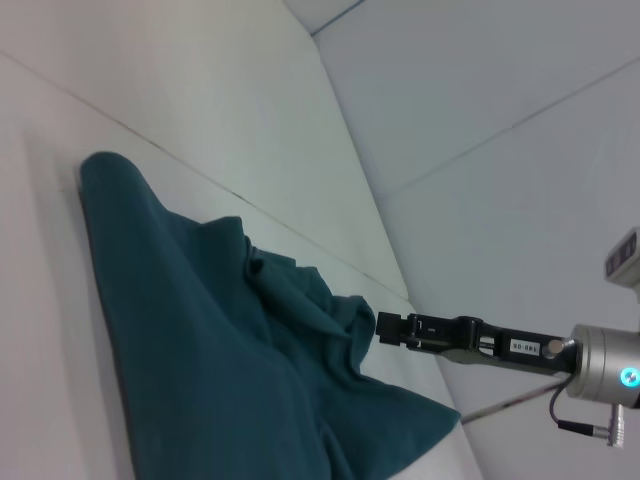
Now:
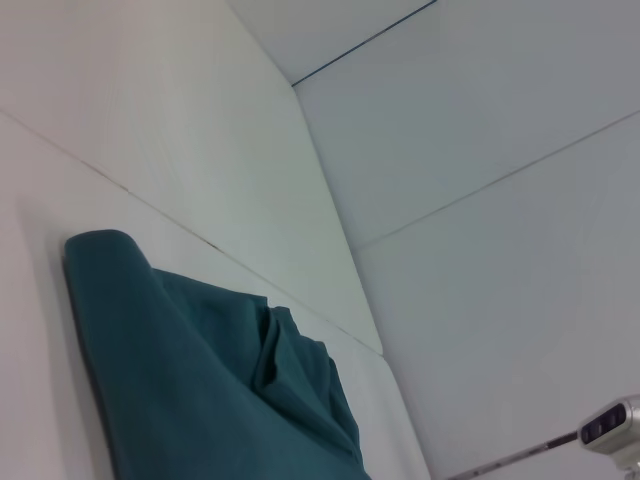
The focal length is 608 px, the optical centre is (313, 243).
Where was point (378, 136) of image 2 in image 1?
[399, 83]
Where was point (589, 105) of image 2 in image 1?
[612, 42]
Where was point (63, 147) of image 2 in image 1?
[95, 108]
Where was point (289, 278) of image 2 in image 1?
[313, 227]
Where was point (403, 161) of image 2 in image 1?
[424, 108]
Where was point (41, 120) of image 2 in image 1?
[73, 83]
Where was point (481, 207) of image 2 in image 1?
[503, 151]
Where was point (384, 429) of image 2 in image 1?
[410, 367]
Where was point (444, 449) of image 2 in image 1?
[469, 386]
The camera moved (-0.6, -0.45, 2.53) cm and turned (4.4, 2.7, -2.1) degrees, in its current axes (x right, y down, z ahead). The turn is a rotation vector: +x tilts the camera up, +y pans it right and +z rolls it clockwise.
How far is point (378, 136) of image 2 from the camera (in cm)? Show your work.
Match in image 1: (399, 83)
Lens distortion: small
With the camera's turn undone = (399, 83) rotated by (-4.4, -2.7, 2.1) degrees = (374, 135)
Disparity in x = 374 - 378 = -4 px, too small to triangulate
Estimated depth ~ 107.7 cm
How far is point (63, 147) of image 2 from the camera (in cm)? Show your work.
Match in image 1: (95, 108)
Lens distortion: small
With the camera's turn undone = (95, 108) rotated by (-4.4, -2.7, 2.1) degrees = (70, 146)
Disparity in x = 70 - 63 = 7 px, too small to triangulate
Estimated depth ~ 39.8 cm
